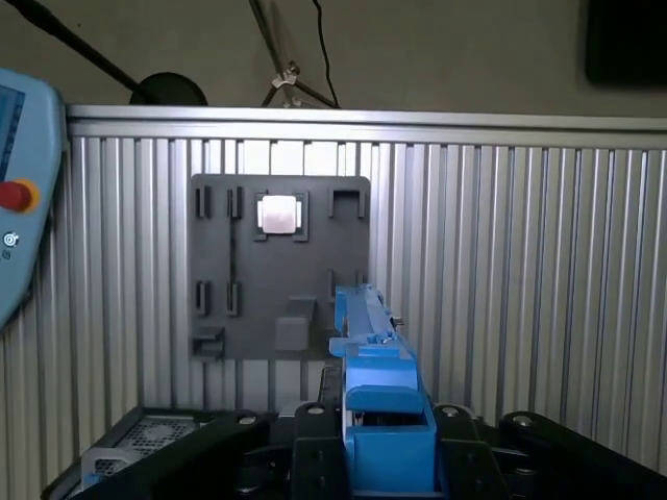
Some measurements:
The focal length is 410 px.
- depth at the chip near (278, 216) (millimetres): 464
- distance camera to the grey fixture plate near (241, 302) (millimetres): 476
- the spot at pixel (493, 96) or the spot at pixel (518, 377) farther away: spot at pixel (493, 96)
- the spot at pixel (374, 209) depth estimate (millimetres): 488
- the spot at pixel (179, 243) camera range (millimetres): 479
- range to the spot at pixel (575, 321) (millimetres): 491
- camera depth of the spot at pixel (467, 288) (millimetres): 490
